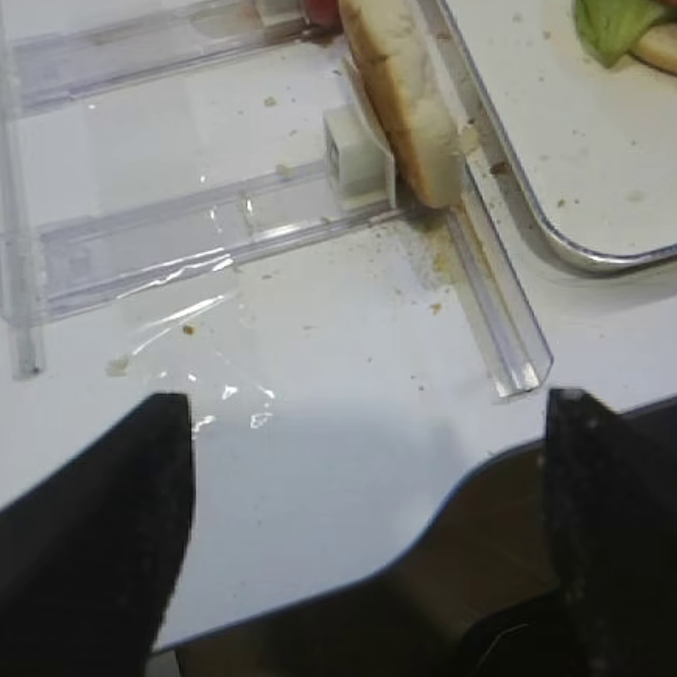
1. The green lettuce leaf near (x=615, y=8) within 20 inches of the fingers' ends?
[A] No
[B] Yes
[B] Yes
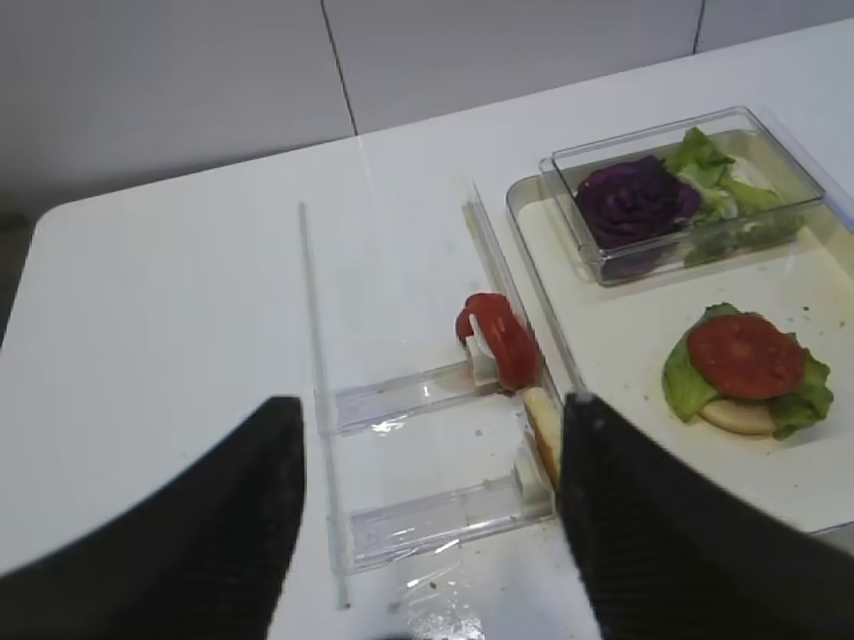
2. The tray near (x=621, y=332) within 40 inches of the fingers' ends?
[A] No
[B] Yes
[B] Yes
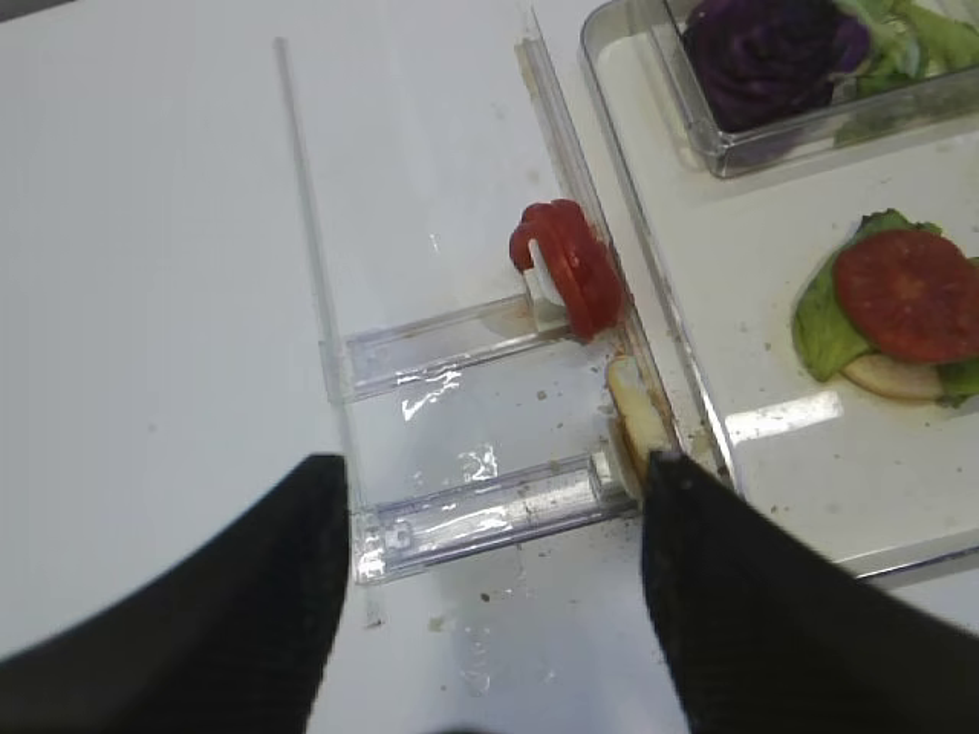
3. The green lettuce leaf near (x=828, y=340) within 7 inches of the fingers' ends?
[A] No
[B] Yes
[A] No
